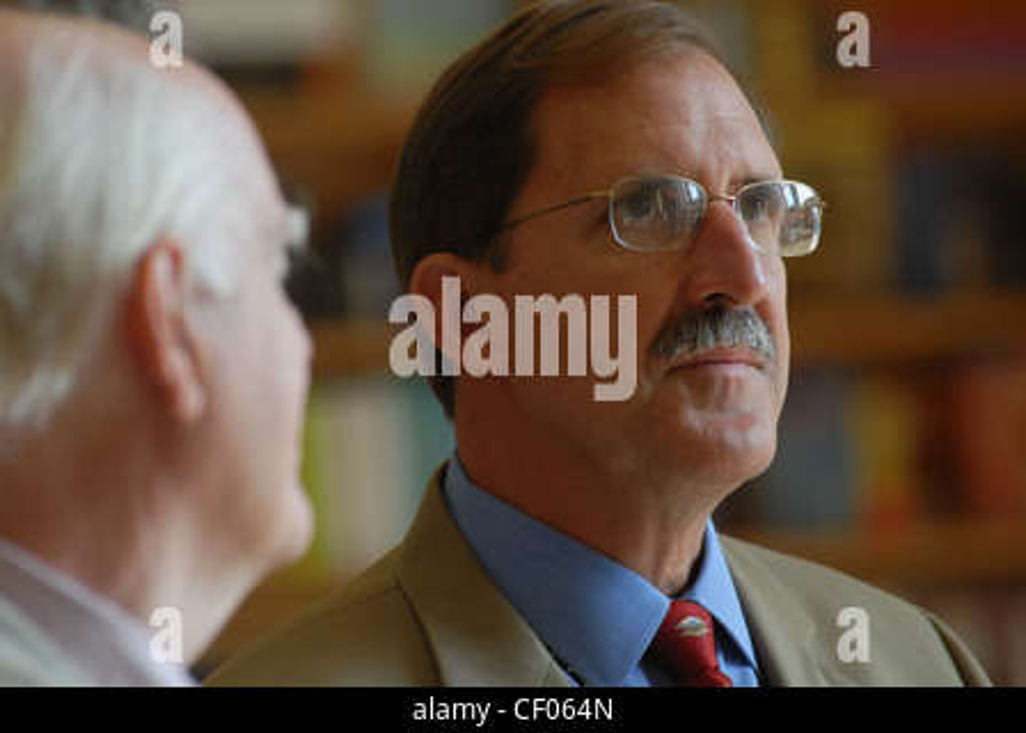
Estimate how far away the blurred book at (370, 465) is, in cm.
203.9
